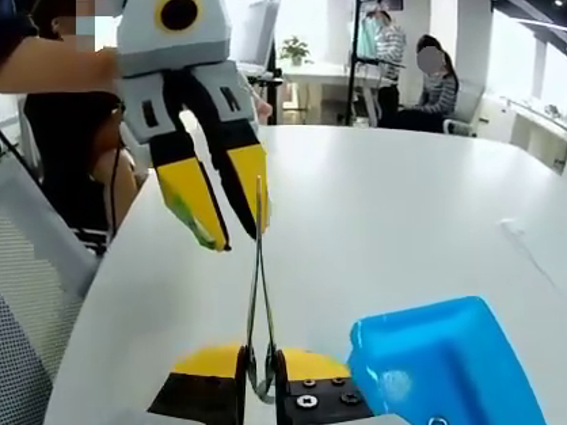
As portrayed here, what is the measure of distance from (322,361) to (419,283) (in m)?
0.23

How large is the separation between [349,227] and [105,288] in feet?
0.97

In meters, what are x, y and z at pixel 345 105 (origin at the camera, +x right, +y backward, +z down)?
(0.631, -2.705, -1.075)

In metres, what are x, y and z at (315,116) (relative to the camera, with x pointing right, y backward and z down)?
(0.345, -2.906, -1.016)

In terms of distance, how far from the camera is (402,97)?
98.35 inches

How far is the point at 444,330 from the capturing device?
20.1 cm

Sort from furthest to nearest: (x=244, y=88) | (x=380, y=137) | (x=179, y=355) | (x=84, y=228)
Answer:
(x=84, y=228) → (x=380, y=137) → (x=179, y=355) → (x=244, y=88)

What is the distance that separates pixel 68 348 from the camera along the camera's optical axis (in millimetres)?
183

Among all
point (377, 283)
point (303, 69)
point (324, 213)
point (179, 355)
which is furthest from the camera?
point (303, 69)

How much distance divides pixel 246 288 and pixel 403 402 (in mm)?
177

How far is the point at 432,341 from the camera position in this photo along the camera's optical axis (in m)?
0.20

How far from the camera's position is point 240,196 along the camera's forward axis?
0.472 feet

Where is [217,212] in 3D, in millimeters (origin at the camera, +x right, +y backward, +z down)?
(-30, -131, 0)

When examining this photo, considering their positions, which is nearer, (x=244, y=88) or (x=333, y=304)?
(x=244, y=88)

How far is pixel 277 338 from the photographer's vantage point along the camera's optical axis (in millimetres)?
222

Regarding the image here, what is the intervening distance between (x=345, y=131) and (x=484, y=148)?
0.47 m

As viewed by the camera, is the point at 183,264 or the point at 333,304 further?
the point at 183,264

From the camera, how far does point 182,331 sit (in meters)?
0.22

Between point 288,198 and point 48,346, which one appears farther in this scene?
point 288,198

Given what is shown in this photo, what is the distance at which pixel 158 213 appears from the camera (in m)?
0.37

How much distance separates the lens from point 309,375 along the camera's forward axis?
0.09 metres

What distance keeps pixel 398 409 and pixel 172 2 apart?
309 millimetres

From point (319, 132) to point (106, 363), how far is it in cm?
64.5
